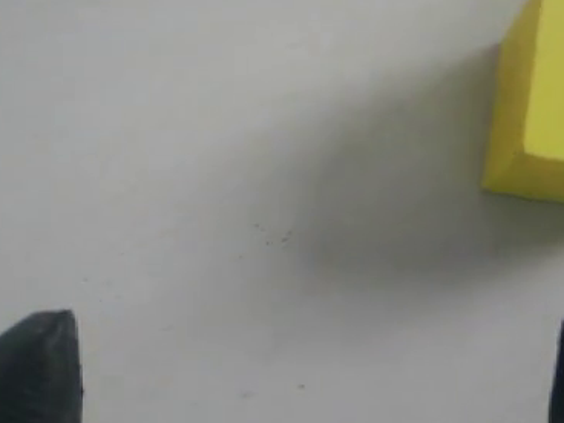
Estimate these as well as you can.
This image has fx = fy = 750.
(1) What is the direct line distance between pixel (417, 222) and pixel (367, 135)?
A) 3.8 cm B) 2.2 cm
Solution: A
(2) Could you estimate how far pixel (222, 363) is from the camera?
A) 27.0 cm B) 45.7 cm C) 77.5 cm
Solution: A
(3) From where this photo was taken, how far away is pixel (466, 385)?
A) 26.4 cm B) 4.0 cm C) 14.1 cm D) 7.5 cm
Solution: A
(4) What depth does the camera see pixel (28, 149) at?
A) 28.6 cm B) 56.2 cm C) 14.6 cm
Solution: A
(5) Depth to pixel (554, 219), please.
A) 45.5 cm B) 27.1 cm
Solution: B
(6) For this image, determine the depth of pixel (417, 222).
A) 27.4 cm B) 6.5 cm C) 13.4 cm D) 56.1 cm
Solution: A
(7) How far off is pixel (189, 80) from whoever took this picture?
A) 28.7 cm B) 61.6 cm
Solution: A
